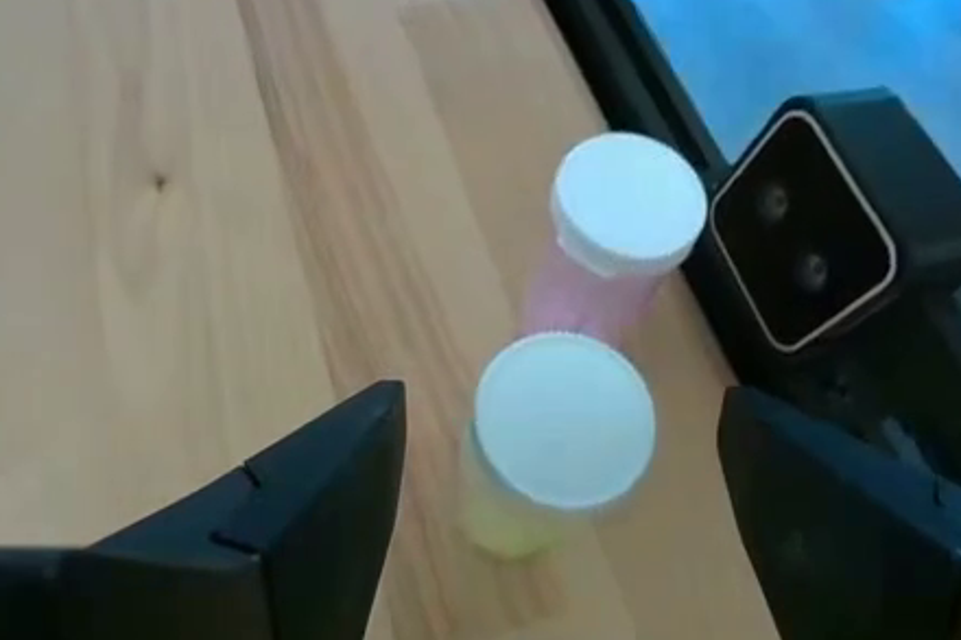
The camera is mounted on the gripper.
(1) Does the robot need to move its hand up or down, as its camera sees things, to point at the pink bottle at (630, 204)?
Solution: up
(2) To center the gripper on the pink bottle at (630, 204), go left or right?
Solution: right
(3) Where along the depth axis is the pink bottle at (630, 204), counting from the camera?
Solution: about 0.121 m
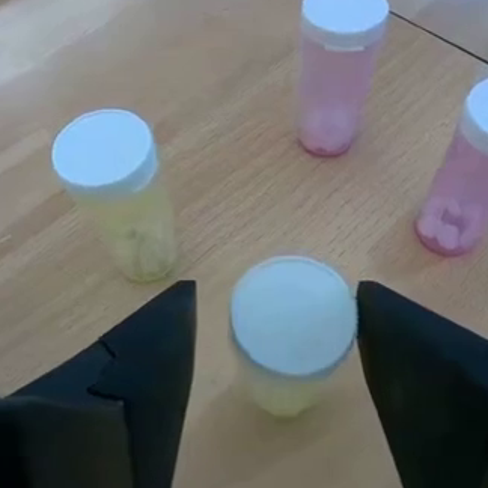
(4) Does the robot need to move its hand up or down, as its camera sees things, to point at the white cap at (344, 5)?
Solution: up
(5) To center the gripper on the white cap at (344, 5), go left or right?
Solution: right
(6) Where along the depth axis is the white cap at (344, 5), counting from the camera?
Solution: about 0.152 m
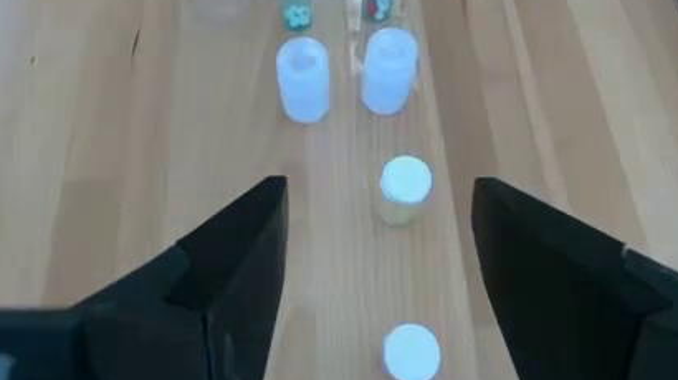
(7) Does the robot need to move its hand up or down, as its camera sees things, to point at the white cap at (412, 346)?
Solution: down
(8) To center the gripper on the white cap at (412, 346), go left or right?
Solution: right
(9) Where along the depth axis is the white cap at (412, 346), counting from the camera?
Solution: about 0.251 m
